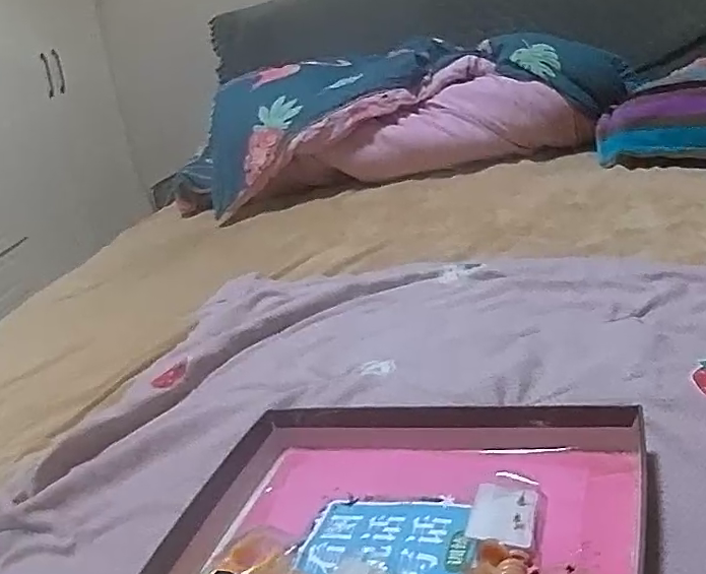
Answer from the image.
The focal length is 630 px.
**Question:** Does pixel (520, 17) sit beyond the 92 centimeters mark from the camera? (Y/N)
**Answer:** Y

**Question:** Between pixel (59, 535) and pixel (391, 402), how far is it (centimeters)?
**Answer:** about 33.0 centimeters

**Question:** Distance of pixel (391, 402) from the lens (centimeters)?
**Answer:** about 52.5 centimeters

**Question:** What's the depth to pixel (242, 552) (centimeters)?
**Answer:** about 38.6 centimeters

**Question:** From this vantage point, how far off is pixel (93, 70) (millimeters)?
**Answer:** about 2716 millimeters

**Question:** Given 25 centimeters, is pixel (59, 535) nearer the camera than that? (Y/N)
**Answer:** N

